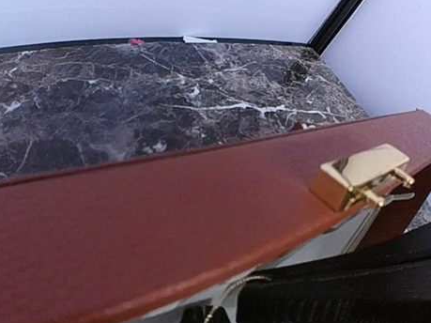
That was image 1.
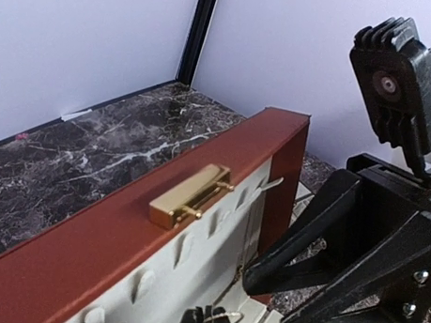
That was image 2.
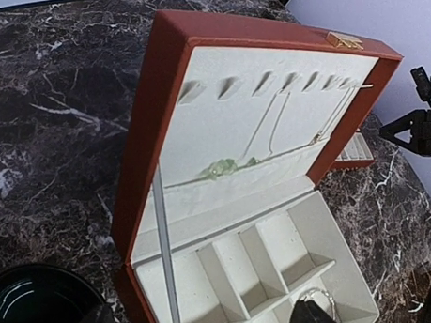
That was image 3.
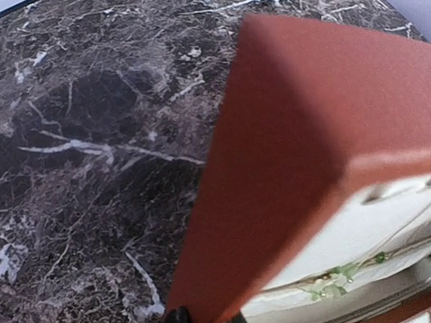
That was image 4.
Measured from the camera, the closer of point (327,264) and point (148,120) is point (327,264).
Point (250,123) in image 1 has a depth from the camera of 40.9 centimeters.
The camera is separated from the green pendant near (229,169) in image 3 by 23.2 centimeters.
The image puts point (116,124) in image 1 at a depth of 31.8 centimeters.
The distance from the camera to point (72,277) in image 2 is 6.7 centimeters.
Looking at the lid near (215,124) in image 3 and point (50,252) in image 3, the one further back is point (50,252) in image 3.
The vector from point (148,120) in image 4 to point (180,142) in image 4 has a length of 3.4 centimeters.
